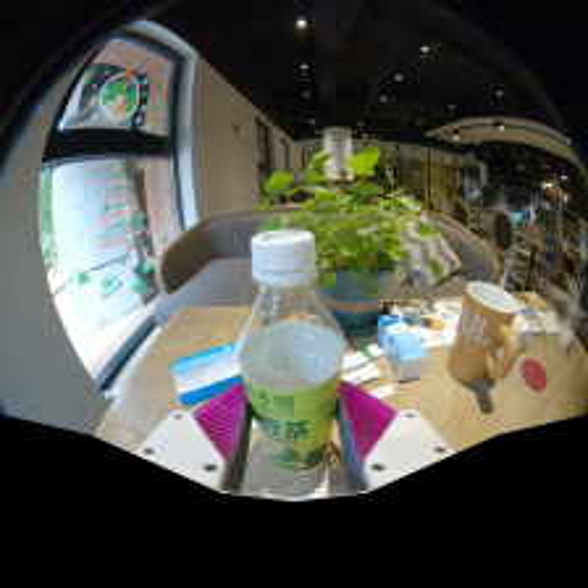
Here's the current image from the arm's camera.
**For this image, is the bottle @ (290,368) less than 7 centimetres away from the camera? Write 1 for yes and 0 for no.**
0

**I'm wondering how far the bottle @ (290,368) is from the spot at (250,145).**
331.3 centimetres

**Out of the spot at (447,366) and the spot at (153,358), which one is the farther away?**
the spot at (153,358)

